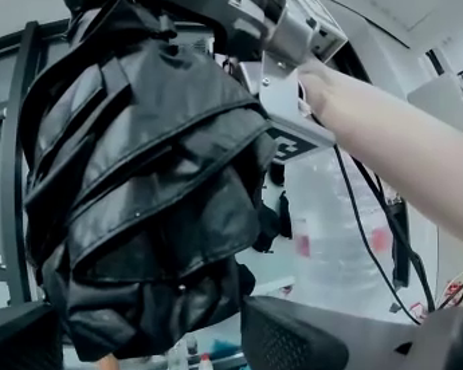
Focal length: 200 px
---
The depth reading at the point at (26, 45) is 65.4 centimeters.
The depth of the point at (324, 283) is 48.5 centimeters.
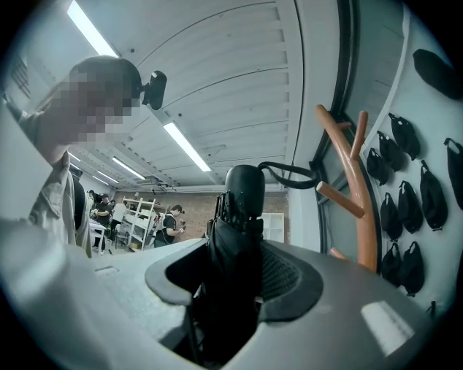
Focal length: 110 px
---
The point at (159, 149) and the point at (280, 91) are 268.3 centimeters apart.
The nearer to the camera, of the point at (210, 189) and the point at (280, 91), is the point at (280, 91).
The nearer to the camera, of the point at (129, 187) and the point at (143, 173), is the point at (143, 173).
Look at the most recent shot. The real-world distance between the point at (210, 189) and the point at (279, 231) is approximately 211.3 centimeters.
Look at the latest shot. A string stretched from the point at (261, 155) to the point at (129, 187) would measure 622.5 centimeters.
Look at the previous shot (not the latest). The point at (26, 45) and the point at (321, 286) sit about 176.3 centimeters from each other.
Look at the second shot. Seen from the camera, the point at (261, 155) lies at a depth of 217.5 centimeters.
